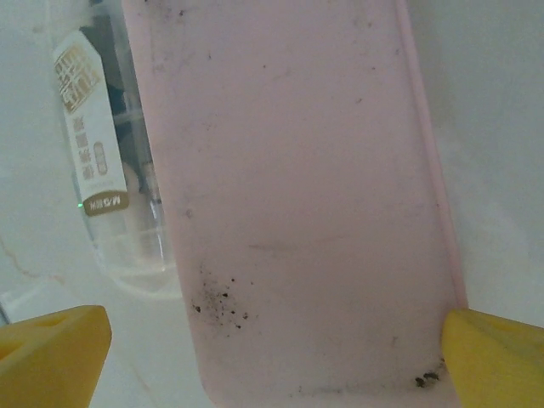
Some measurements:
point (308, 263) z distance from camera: 10 cm
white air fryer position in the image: not in view
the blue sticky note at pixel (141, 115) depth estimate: not in view
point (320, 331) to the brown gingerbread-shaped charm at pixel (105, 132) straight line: not visible
